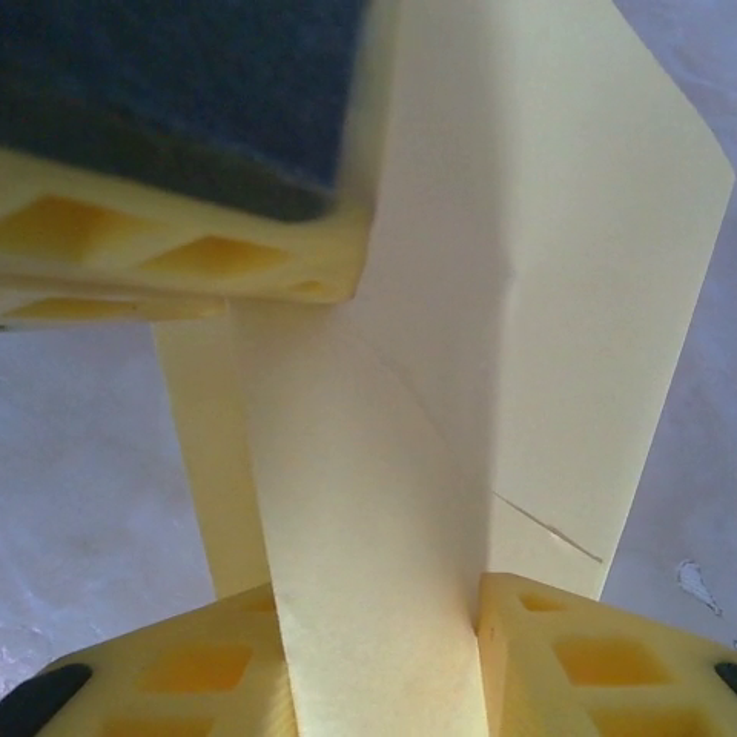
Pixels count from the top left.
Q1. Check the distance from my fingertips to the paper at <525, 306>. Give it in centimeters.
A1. 6.2 centimeters

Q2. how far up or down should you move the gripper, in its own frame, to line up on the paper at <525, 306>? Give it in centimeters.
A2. up: 3.2 centimeters

